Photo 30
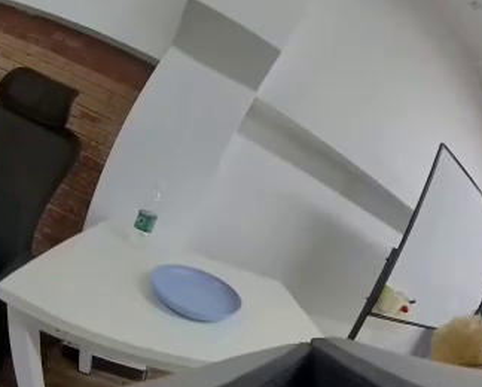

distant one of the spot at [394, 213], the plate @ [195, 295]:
the spot at [394, 213]
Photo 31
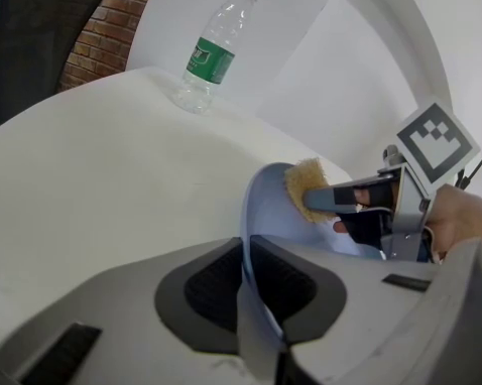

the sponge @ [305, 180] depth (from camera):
19.4 centimeters
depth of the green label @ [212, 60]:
17.2 centimeters
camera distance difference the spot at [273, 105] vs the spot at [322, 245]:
22.2 centimeters
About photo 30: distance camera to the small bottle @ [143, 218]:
81.6 centimeters
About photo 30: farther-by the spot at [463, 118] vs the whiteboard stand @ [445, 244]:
46.4 centimeters
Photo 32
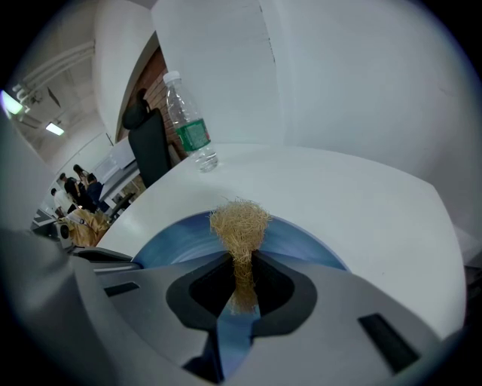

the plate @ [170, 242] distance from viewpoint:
12.1 centimeters
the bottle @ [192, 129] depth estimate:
20.2 centimeters
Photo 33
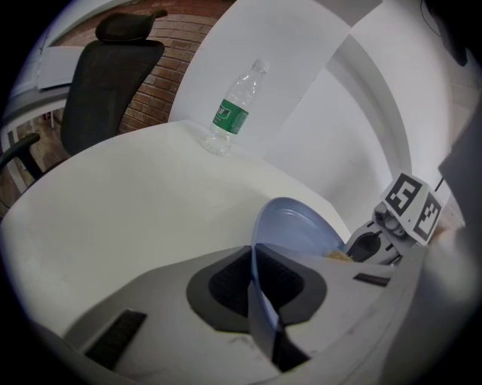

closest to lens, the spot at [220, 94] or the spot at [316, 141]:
the spot at [220, 94]
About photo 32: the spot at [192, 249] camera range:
12.6 centimeters
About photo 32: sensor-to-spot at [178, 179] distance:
28.8 centimeters
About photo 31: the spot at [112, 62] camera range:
32.4 centimeters
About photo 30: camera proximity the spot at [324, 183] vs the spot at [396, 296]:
the spot at [396, 296]
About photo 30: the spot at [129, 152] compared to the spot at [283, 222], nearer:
the spot at [129, 152]
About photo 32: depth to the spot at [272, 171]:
22.0 centimeters
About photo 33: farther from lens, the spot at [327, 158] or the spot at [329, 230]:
the spot at [327, 158]
